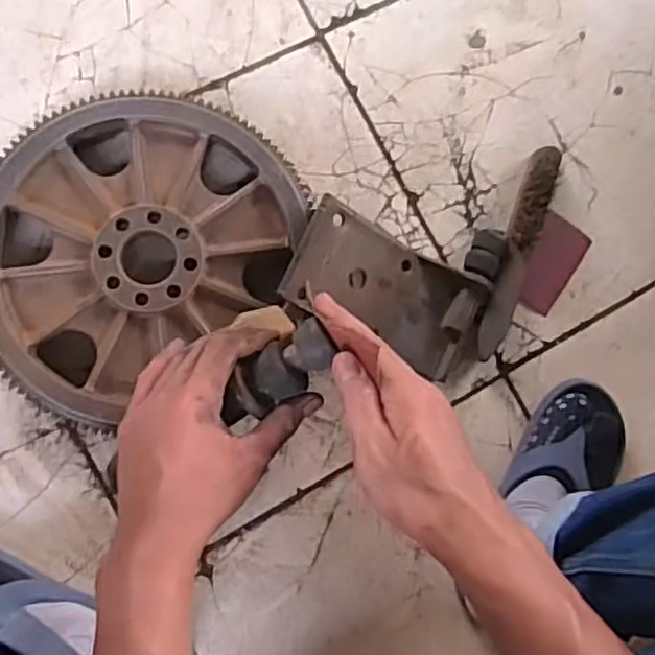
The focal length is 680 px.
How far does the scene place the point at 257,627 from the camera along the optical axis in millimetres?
656

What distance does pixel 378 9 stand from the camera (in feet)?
2.414

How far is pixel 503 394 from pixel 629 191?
268 millimetres

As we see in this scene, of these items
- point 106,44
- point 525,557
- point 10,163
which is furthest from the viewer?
point 106,44

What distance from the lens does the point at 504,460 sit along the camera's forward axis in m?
0.708

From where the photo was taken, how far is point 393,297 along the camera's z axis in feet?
2.241

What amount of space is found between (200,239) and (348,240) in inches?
5.51

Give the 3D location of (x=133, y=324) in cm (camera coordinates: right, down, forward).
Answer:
(-17.9, -0.3, 63.2)

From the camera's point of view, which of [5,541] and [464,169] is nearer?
[5,541]

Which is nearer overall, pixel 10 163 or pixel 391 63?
pixel 10 163

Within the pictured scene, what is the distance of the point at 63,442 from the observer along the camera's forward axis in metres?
0.648

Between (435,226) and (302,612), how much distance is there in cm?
41.3

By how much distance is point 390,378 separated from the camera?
369mm

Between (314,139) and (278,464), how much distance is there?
0.334m

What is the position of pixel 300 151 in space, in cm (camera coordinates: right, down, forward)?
(-2.8, -18.1, 70.8)

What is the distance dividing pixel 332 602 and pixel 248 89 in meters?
0.523

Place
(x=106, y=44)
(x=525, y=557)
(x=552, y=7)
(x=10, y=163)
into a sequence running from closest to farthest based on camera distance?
(x=525, y=557), (x=10, y=163), (x=106, y=44), (x=552, y=7)

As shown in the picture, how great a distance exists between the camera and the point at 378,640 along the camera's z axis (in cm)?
67.0

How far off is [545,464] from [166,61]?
548 mm

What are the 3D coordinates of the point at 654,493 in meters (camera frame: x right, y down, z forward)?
(0.226, 0.115, 0.473)

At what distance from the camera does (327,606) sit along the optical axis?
66.9 centimetres

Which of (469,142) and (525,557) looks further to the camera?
(469,142)

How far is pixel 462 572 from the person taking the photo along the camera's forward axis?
1.116 ft
